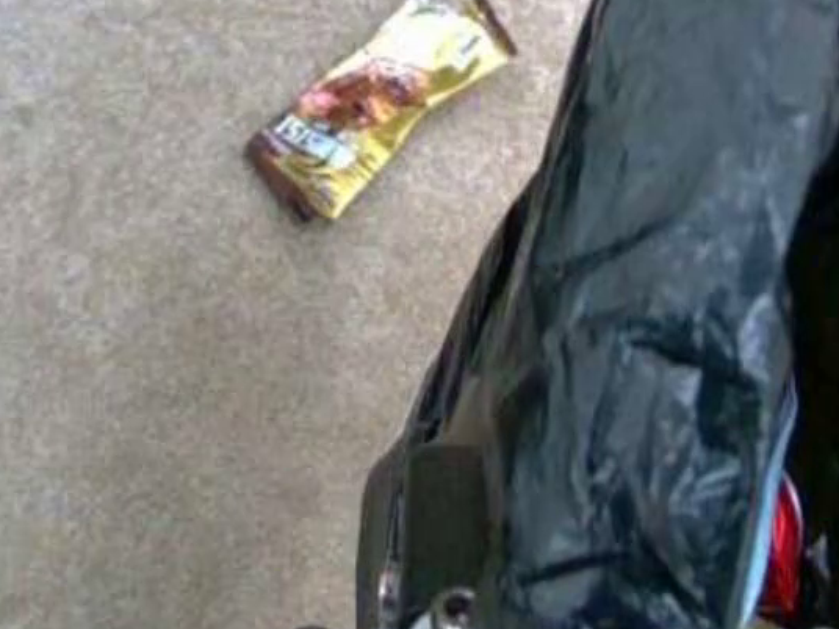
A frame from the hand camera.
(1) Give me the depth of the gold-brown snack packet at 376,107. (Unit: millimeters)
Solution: The camera is 536 millimeters from the gold-brown snack packet at 376,107.
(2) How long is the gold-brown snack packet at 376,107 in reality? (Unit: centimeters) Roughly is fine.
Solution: That's around 20 centimeters.
